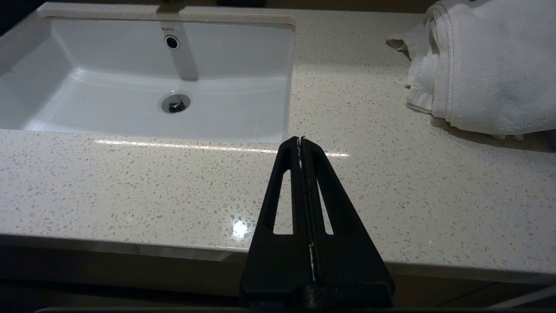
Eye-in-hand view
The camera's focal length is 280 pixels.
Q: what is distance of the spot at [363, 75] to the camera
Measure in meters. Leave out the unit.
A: 0.355
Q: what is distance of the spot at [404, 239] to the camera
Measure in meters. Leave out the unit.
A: 0.211
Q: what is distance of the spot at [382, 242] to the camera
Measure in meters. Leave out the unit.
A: 0.210
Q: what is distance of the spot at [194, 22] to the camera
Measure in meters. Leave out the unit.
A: 0.496
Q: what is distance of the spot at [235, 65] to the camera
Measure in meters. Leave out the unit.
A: 0.545
